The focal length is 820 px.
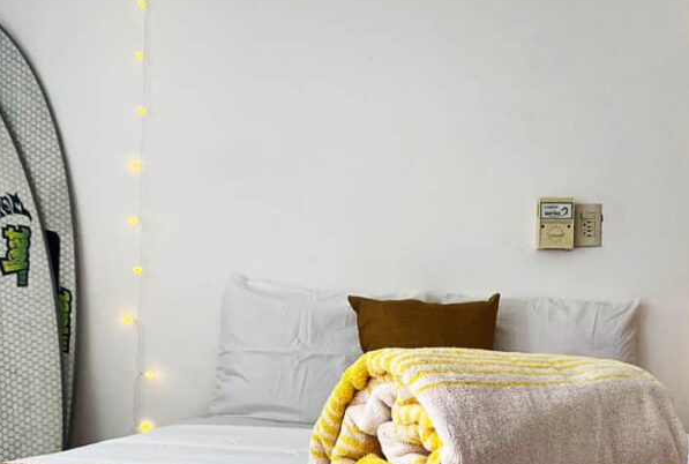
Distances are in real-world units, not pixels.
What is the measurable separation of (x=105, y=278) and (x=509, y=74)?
137 cm

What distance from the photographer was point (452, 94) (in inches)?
99.0

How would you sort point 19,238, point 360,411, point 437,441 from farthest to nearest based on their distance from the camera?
point 19,238
point 360,411
point 437,441

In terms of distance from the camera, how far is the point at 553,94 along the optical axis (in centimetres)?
249

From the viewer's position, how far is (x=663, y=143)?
7.97 ft

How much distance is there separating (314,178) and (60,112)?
821 mm

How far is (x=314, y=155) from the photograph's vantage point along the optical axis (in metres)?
2.51

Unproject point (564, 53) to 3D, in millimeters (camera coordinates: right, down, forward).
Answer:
(659, -530, 2501)

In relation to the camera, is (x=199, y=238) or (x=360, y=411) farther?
(x=199, y=238)

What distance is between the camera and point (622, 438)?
81 cm

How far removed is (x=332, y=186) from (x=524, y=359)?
1660 mm

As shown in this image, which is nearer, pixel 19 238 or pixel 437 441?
pixel 437 441

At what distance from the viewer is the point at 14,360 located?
2.31 m

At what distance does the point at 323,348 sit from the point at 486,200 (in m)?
0.67

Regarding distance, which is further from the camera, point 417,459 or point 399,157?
point 399,157

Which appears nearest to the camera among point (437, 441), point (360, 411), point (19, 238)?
point (437, 441)

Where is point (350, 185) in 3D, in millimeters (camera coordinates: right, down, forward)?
(18, -139, 2490)

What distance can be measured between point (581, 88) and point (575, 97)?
3cm

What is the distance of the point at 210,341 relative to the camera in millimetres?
2464

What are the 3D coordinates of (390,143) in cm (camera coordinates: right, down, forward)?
(14, -26, 250)

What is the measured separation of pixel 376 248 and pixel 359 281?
11 centimetres

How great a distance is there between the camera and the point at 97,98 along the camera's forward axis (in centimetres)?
258

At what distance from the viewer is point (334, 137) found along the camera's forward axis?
2.52 m
